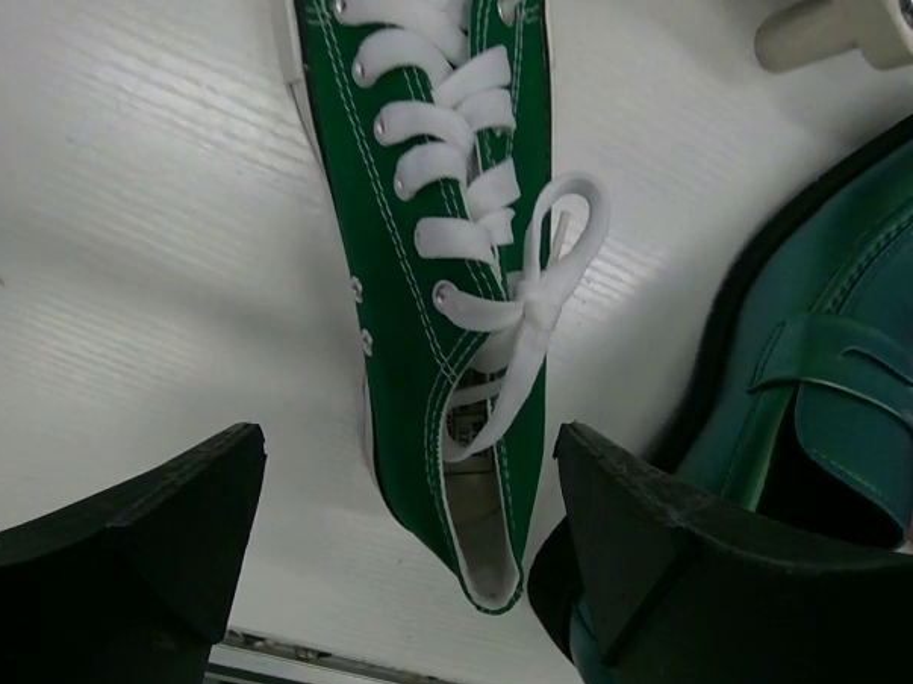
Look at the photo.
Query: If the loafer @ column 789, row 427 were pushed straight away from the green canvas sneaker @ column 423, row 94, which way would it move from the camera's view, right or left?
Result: Right.
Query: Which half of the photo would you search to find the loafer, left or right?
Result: Right.
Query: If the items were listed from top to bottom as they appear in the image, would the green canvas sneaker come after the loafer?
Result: No.
